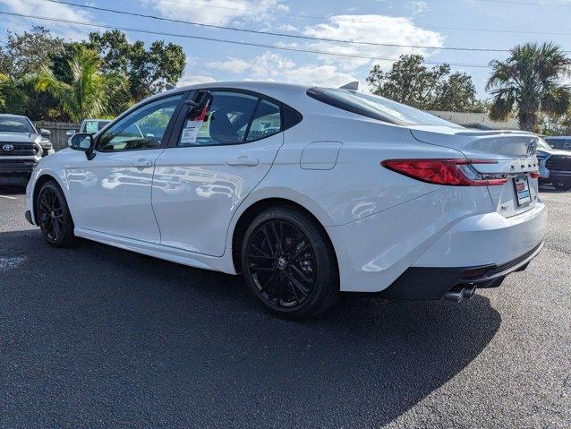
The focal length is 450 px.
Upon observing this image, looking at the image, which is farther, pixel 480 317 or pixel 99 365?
pixel 480 317

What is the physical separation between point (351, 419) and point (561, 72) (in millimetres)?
26638

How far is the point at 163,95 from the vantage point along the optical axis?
3.91 m

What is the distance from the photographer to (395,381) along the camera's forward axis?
7.99 ft

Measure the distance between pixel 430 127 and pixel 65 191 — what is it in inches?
140

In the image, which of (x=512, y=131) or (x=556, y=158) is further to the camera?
(x=556, y=158)

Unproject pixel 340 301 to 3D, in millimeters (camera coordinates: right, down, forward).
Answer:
(424, 669, 3501)

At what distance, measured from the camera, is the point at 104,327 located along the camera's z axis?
2986 millimetres

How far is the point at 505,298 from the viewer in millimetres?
3652

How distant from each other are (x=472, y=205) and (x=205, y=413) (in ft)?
5.73

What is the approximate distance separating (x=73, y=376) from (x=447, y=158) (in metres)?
2.32

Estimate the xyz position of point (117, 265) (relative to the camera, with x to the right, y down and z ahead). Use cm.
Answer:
(-159, 48, 432)

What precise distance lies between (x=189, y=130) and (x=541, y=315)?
3003mm

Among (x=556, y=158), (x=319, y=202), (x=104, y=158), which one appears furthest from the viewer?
(x=556, y=158)

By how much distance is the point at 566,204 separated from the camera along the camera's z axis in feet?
32.1

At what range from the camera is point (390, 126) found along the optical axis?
8.97 feet

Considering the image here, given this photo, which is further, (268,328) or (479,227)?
(268,328)

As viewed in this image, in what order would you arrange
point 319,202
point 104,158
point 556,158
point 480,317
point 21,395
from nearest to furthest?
1. point 21,395
2. point 319,202
3. point 480,317
4. point 104,158
5. point 556,158

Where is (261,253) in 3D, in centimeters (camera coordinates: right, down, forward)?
(-16, 27, 313)

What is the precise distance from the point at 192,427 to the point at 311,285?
1182 millimetres

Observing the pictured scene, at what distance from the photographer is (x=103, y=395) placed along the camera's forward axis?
2.25 m

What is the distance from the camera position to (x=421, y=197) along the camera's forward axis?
8.11 ft

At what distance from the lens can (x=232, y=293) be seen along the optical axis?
3.66m
